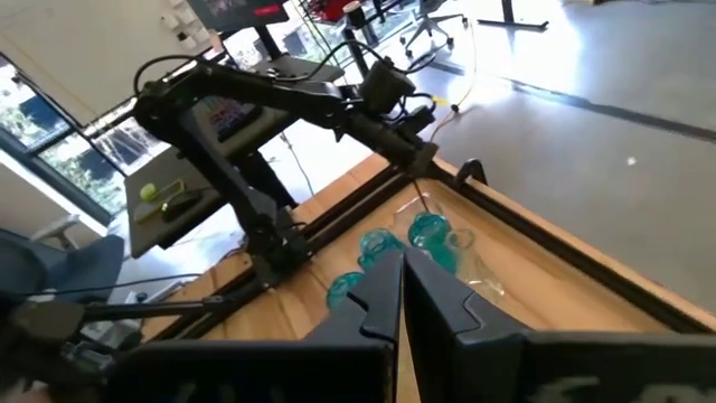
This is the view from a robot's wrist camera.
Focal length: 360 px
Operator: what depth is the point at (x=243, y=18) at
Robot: 106.9 centimeters
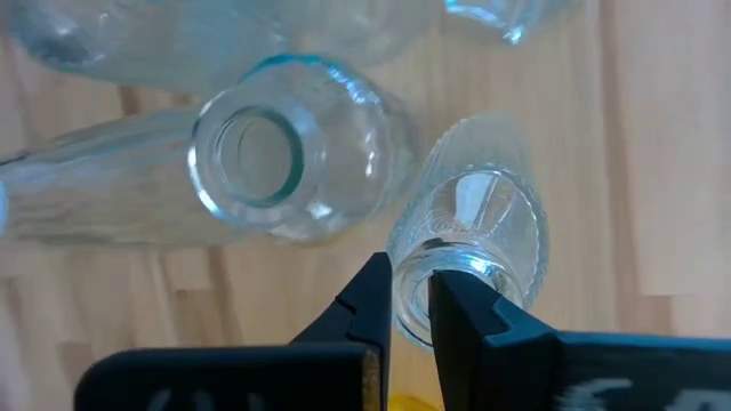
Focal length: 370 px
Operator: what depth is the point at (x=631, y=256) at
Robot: 19.9 centimeters
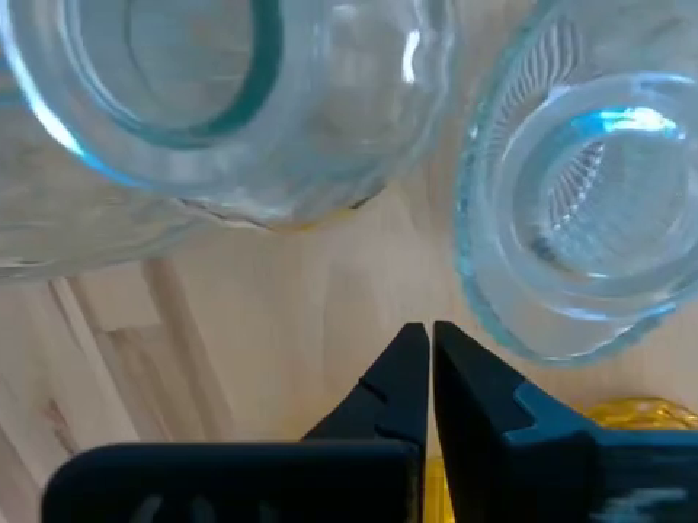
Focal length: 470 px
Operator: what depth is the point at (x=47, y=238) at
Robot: 23.8 centimeters
